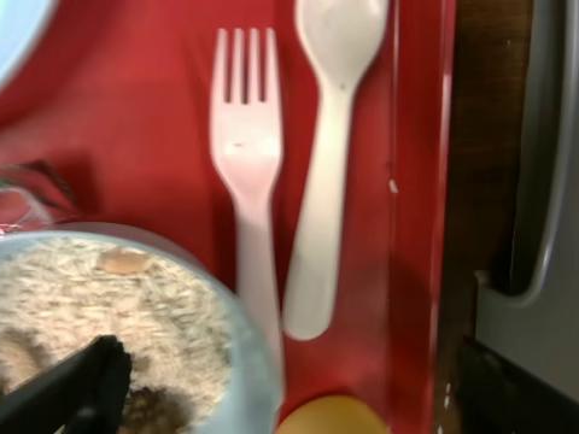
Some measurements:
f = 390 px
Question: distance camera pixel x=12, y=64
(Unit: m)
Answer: 0.104 meters

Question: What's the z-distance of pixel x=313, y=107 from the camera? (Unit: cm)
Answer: 14.4 centimeters

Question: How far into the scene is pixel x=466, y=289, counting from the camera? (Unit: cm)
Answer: 19.4 centimeters

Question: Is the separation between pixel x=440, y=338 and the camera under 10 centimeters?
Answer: No

